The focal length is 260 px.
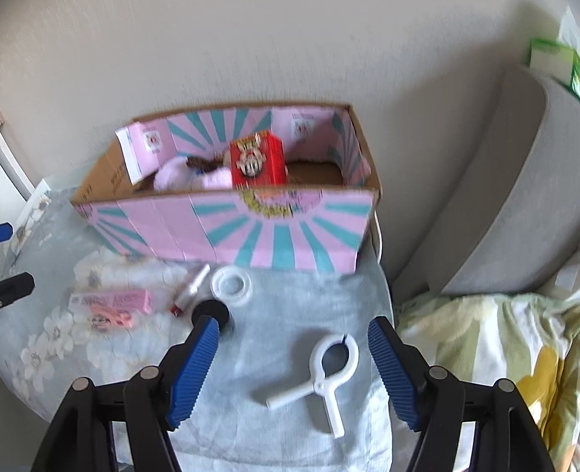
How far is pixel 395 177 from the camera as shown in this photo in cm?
39.7

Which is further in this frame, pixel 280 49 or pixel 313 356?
pixel 280 49

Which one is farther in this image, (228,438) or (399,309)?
(399,309)

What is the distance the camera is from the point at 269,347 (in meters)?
0.219

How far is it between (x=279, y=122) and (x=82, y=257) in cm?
33.1

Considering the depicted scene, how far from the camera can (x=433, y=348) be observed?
340 mm

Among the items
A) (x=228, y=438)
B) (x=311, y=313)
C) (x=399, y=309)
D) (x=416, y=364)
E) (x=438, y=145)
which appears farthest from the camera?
(x=399, y=309)

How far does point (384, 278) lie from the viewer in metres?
0.236

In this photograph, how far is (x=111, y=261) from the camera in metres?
0.276

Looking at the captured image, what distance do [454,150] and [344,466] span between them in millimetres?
436

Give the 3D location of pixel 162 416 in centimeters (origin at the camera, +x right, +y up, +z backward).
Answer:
(-3.8, -5.2, -5.5)

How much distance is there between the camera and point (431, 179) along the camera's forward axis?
38.6cm

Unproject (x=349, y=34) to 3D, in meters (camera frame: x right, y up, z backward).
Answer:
(0.067, 0.236, -0.227)

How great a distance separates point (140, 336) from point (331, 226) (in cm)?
22.2

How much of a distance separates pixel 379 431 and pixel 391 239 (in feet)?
1.357

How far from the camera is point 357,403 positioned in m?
0.184

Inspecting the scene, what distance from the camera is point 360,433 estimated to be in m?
0.166

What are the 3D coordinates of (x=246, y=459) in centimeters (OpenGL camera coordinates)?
(-3.8, -18.6, -15.5)

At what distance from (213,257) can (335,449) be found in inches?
8.77

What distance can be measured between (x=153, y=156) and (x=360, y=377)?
393mm

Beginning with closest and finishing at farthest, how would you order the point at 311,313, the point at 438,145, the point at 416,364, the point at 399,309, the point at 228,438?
the point at 416,364, the point at 228,438, the point at 311,313, the point at 438,145, the point at 399,309

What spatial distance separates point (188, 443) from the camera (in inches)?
6.32
